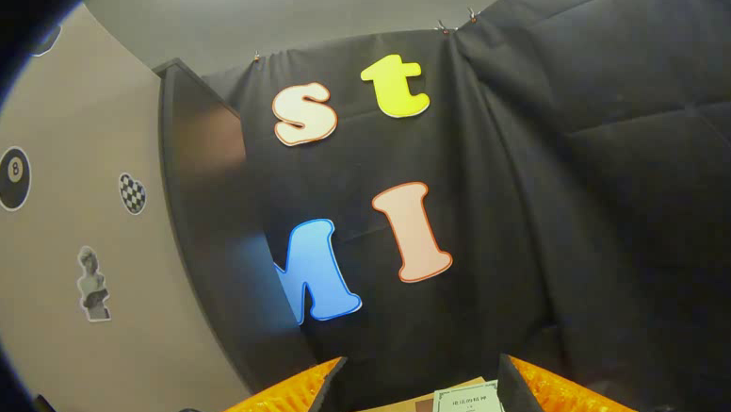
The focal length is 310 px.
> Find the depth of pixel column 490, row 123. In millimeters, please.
About 821 millimeters from the camera.
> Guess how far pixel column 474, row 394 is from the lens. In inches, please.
Pixel column 474, row 394 sits about 20.3 inches away.
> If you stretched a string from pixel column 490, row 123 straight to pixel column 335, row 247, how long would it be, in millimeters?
617 millimeters
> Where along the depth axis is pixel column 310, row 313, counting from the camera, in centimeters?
Roughly 80.5 centimeters.
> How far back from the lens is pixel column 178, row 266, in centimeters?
The depth is 30.5 centimeters.
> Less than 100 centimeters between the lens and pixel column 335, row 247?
Yep.
